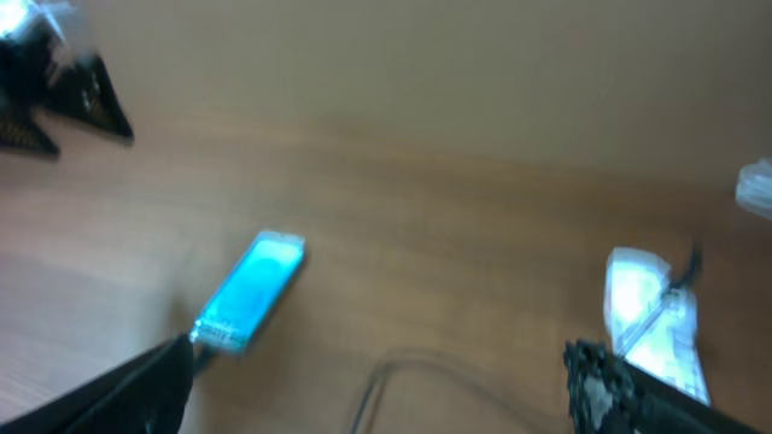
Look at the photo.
If the gripper were to line up with the phone, would it shift left or right?

To bring the tool in line with the phone, nudge it left.

How far should the end effector advance along its axis to be level with the phone (inches)?

The approach-axis offset between the TCP and the phone is 10.5 inches.

